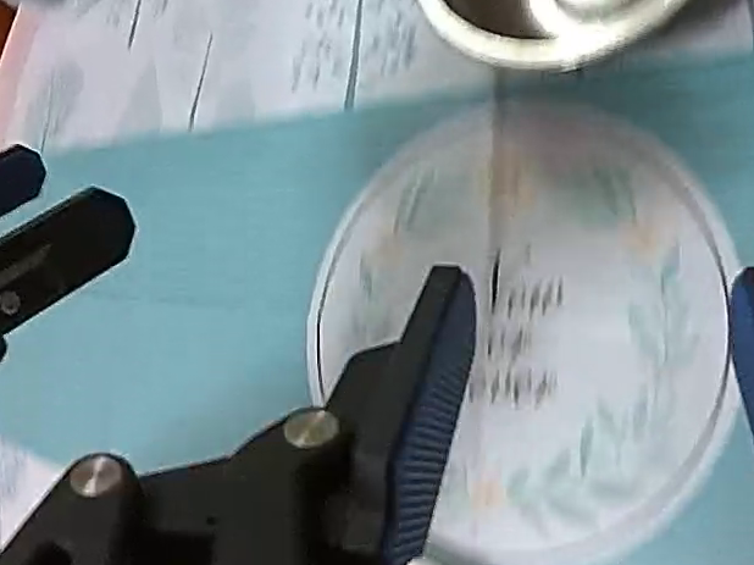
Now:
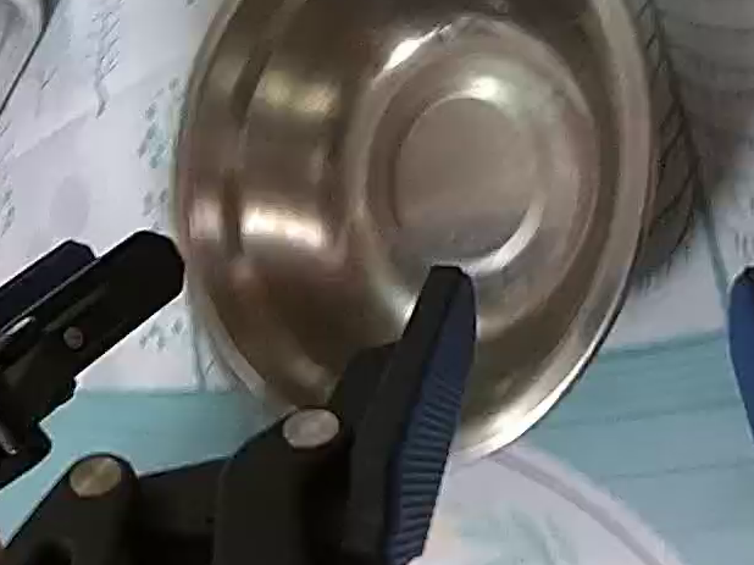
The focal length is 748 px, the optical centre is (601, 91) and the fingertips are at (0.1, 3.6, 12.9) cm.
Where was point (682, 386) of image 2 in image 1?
[723, 80]
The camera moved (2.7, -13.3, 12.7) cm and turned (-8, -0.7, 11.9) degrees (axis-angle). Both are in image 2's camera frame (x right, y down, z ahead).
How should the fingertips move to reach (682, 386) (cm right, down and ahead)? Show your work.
Same point in image 1: (723, 80)
Lens distortion: significant, but it mostly cancels in the depth
Corrected for the turn = (723, 80) rotated by (8, 0.7, -11.9) degrees = (718, -51)
Disparity in y = -51 - 386 = -437 px
Pixels from centre = -51 - 91 = -142 px
Depth = (focal length * move down - pixels from centre * move ahead) / disparity = (748 * (-13.3) - (-142) * 12.7) / (-437) = (-9948.4 - (-1803.4)) / (-437) = -8145 / (-437) = 18.6 cm
Right of the camera ~ 2.1 cm
Down from the camera ~ 7.8 cm
From the fingertips = (right, down, depth) - fingertips = (2.1, 7.8, 18.6) - (0.1, 3.6, 12.9) = (2.0, 4.2, 5.7) cm
Between the fingers? no
